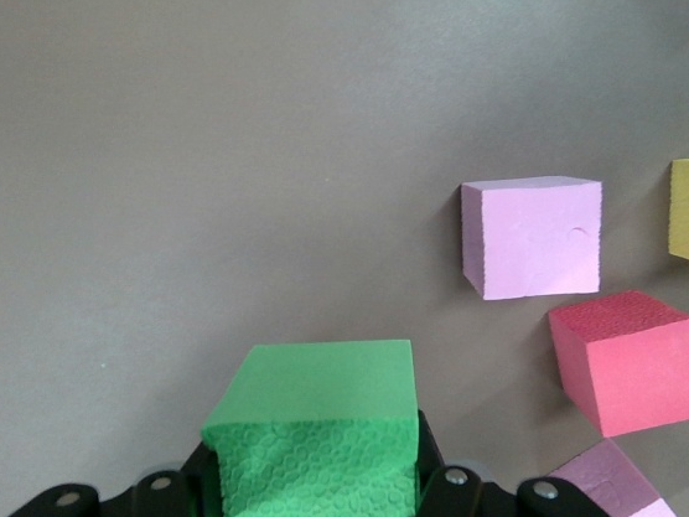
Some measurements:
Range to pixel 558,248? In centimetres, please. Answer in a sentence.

Pixel 558,248 sits about 25.5cm away.

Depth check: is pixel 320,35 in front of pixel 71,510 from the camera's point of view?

no

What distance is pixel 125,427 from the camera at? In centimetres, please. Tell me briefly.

About 35.1cm.

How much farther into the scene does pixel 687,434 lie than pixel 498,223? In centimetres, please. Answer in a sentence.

My estimate is 8.3cm.

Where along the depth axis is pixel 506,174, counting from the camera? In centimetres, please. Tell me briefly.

Close to 30.3cm.

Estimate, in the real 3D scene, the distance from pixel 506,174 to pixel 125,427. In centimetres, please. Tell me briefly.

About 32.0cm.

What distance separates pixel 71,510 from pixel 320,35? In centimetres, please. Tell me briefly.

Estimated: 27.0cm.

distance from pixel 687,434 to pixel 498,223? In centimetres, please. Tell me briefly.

Looks like 23.4cm.

